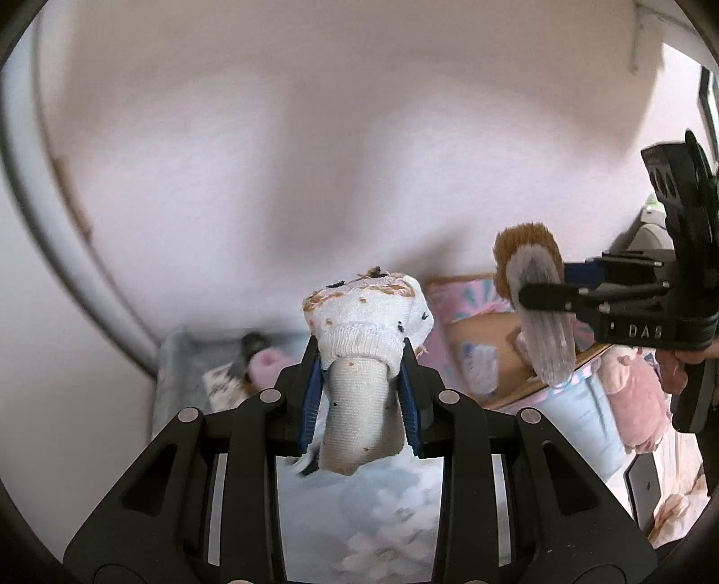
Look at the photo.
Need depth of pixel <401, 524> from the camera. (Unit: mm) The depth is 236 millimetres.
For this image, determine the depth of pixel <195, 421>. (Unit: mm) Roughly 65 millimetres from the viewpoint.
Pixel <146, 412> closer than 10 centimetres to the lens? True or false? false
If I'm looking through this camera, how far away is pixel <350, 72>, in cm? The camera is 15.8 centimetres from pixel <350, 72>.
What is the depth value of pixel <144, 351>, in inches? Approximately 10.9 inches.
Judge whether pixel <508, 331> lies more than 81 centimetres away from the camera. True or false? false
